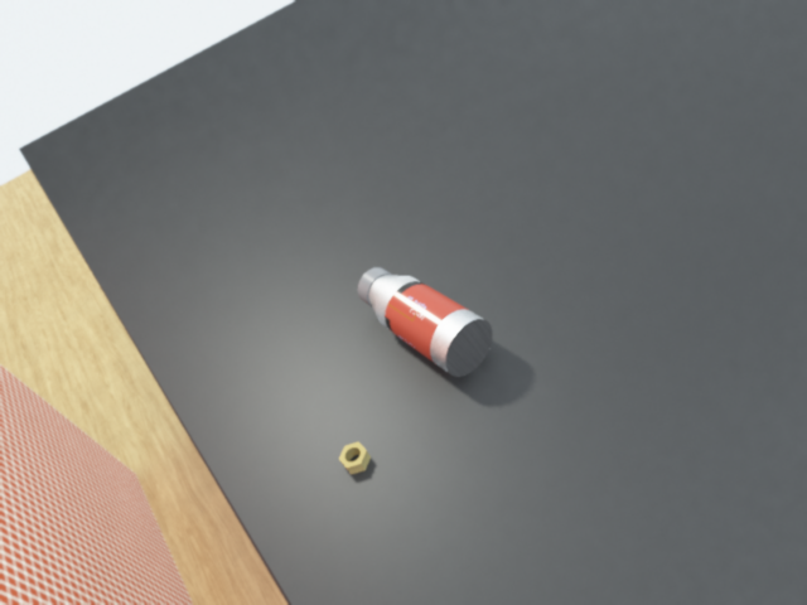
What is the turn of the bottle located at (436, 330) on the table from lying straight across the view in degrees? 50
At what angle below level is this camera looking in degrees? 41
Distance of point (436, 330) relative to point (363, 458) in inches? 3.6
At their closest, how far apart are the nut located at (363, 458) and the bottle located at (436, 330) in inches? 2.8
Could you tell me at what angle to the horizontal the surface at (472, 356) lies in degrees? 90
